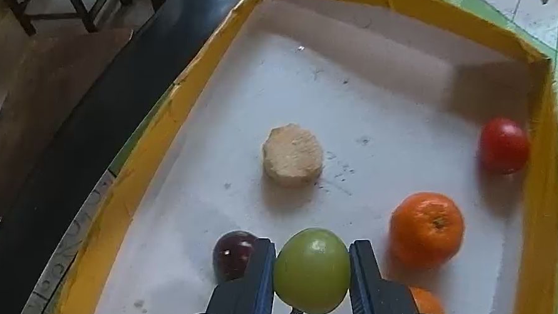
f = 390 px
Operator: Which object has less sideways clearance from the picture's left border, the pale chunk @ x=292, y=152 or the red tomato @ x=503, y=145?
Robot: the pale chunk
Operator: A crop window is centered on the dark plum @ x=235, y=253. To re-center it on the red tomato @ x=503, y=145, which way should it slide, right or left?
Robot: right
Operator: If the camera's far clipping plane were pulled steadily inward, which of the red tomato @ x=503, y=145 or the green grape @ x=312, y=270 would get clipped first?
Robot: the red tomato
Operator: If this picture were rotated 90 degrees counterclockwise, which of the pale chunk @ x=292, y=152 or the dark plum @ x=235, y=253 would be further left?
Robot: the pale chunk
